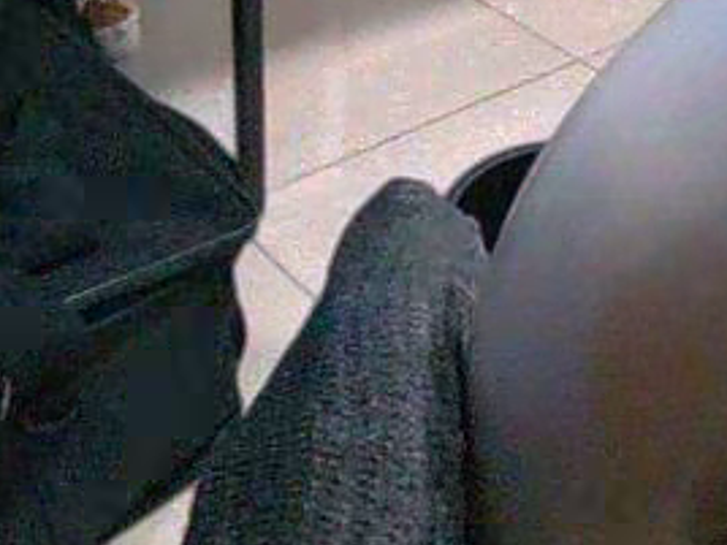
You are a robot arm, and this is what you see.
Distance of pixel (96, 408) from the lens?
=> about 76 centimetres
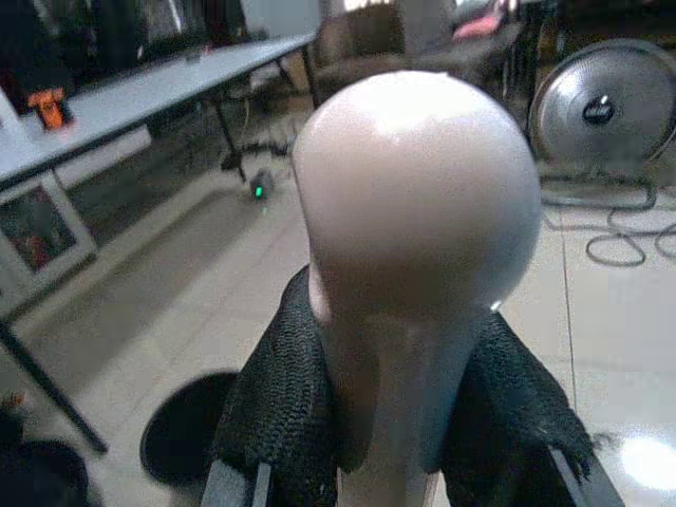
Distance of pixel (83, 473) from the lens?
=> about 88 centimetres
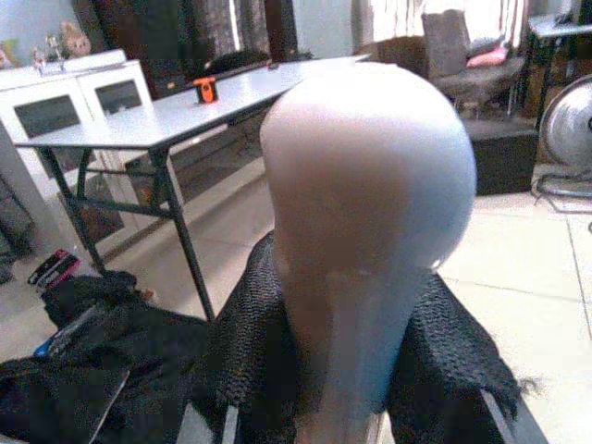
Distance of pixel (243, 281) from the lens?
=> about 7 centimetres
